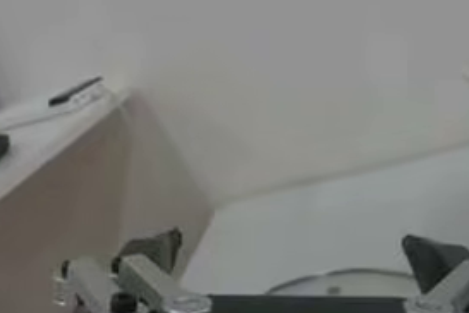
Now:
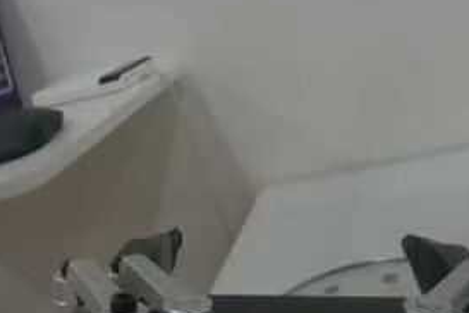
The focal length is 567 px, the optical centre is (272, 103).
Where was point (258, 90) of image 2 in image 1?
[210, 107]
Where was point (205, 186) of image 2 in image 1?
[161, 205]
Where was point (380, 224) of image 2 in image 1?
[332, 236]
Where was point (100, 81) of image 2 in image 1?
[50, 103]
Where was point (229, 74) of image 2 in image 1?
[181, 93]
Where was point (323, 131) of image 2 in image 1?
[276, 146]
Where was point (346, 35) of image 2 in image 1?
[294, 51]
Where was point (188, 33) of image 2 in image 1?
[138, 53]
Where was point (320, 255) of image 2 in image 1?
[271, 270]
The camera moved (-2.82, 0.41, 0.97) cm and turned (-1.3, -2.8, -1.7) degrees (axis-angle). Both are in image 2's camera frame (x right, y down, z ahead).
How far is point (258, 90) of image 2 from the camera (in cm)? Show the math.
In image 1: (210, 107)
Lens distortion: small
Without the rotation = (210, 107) rotated by (1.3, 2.8, 1.7) degrees = (238, 93)
Parallax in x = 238 - 258 = -20 px
Pixels from centre = 238 - 272 = -34 px
Depth = (focal length · move right - pixels from centre · move ahead) / parallax = (567 · (-2.82) - (-34) · 0.97) / (-20) = (-1598.94 - (-32.98)) / (-20) = -1565.96 / (-20) = 78.3 cm
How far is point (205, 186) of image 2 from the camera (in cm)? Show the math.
In image 1: (161, 205)
Lens distortion: small
Without the rotation = (161, 205) rotated by (1.3, 2.8, 1.7) degrees = (187, 188)
Parallax in x = 187 - 205 = -18 px
Pixels from centre = 187 - 272 = -85 px
Depth = (focal length · move right - pixels from centre · move ahead) / parallax = (567 · (-2.82) - (-85) · 0.97) / (-18) = (-1598.94 - (-82.45)) / (-18) = -1516.49 / (-18) = 84.2 cm
